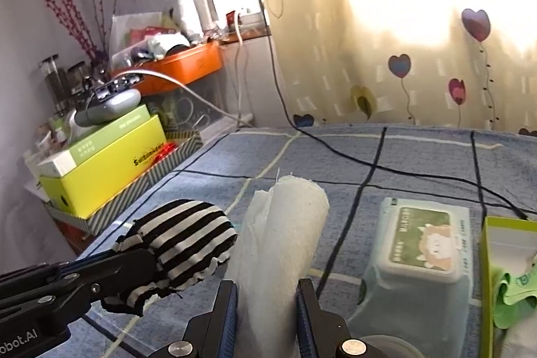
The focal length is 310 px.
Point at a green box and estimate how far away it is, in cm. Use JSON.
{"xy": [506, 238], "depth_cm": 25.1}
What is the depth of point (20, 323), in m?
0.082
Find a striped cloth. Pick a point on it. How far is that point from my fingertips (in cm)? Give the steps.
Where the fingertips would meet: pixel (265, 294), depth ≈ 12.9 cm
Striped cloth: pixel (189, 236), depth ≈ 16.9 cm
Forward = object depth - fingertip depth = 16.9 - 12.9 = 4.0 cm
Right of the fingertips ≈ -4.2 cm
Down from the fingertips ≈ -2.2 cm
Straight-line distance = sqrt(forward^2 + right^2 + down^2) = sqrt(4.0^2 + (-4.2)^2 + (-2.2)^2) = 6.2 cm
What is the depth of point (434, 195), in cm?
35.7
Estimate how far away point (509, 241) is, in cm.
24.9
